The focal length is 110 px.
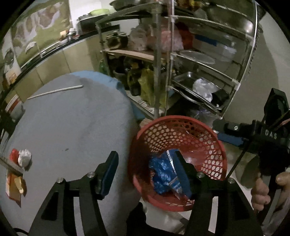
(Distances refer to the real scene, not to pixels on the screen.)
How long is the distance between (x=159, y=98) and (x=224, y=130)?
550 millimetres

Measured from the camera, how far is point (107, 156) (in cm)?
18.2

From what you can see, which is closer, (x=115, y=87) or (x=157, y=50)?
(x=115, y=87)

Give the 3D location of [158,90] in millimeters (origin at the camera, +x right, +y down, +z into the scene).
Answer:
(77, -188, 598)

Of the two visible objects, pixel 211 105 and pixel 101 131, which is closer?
pixel 101 131

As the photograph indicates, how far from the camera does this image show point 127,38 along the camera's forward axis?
2.313 feet

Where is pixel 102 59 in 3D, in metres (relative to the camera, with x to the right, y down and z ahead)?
(-0.623, -0.943, 1.322)

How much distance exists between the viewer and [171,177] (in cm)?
25.7

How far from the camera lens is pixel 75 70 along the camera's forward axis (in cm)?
115.5

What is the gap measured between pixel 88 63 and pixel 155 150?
151.6 cm

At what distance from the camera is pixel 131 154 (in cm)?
22.1

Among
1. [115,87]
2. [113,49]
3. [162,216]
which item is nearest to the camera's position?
[115,87]

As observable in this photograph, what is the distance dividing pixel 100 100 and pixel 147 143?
170 mm

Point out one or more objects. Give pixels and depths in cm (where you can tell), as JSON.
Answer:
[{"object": "round table", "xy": [72, 123], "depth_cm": 23.5}, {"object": "red perforated basket", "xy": [208, 136], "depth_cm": 27.0}, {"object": "metal shelf rack", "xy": [199, 60], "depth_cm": 36.9}, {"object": "orange-red packet", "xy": [15, 189]}, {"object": "white plastic bag", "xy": [203, 87], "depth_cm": 48.7}]

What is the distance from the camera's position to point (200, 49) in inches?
19.33

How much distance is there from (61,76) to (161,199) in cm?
73.8

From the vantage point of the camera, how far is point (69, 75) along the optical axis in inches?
17.64

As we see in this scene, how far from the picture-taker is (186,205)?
0.170 m
